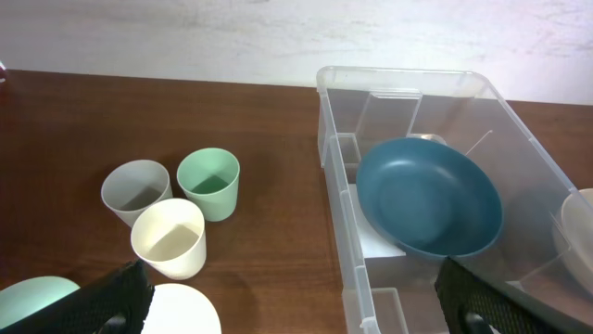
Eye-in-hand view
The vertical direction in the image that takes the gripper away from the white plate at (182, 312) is up.
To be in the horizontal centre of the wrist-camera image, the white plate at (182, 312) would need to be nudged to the right.
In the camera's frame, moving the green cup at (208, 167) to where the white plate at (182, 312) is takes 0.004m to the left, 0.159m down and 0.091m back.
